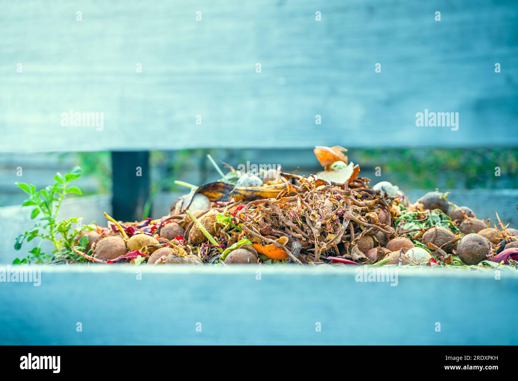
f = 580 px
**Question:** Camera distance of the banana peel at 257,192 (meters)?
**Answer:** 1.069

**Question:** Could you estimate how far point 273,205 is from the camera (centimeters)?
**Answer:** 97.5

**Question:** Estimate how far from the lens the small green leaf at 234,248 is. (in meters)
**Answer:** 0.936

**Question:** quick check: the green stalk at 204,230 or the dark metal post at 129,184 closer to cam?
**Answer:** green stalk

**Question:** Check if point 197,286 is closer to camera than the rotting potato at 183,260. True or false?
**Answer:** true

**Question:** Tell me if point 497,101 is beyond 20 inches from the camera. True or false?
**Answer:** true

